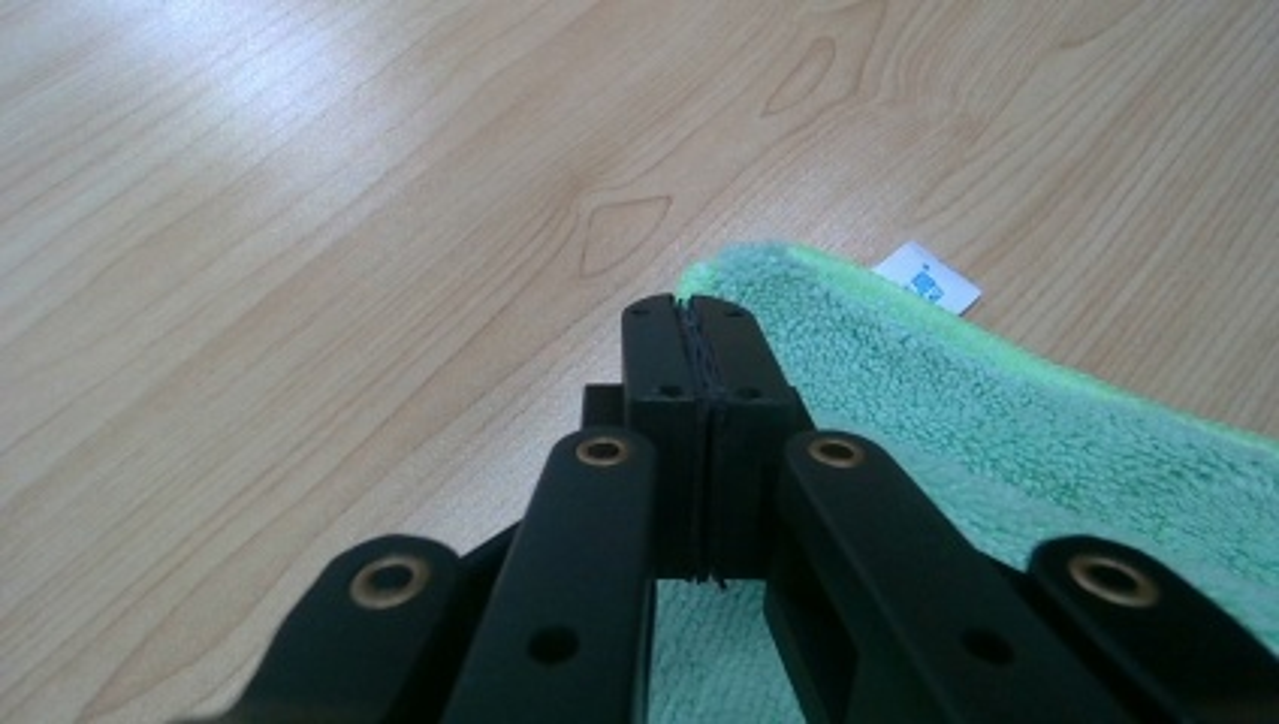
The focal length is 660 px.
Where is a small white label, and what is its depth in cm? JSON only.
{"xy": [912, 266], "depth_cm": 15.4}
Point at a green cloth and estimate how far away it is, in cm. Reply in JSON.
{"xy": [1045, 457], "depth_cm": 11.7}
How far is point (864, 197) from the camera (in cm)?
16.3
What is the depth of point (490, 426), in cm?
13.9
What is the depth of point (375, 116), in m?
0.175
